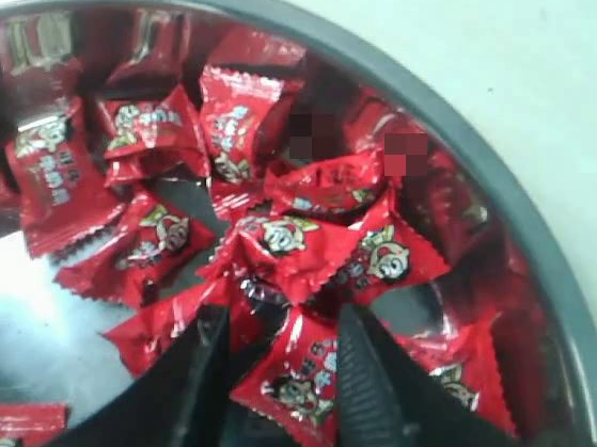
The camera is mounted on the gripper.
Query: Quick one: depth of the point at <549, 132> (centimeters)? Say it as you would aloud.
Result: Sixteen centimetres
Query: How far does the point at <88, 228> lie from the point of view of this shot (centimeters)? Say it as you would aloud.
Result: Fifteen centimetres
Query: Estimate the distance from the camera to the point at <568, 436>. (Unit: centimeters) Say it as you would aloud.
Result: Twelve centimetres
